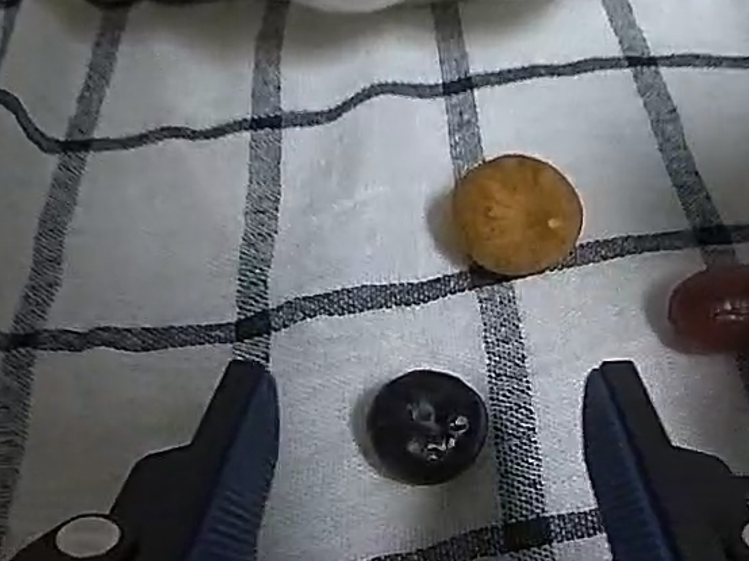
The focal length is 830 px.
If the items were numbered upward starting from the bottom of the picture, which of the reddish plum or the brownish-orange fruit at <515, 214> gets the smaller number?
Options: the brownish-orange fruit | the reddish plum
the reddish plum
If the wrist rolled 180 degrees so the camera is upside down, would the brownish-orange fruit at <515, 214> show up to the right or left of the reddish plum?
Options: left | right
right
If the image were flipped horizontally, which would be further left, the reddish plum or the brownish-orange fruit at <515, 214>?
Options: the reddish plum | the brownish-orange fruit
the reddish plum
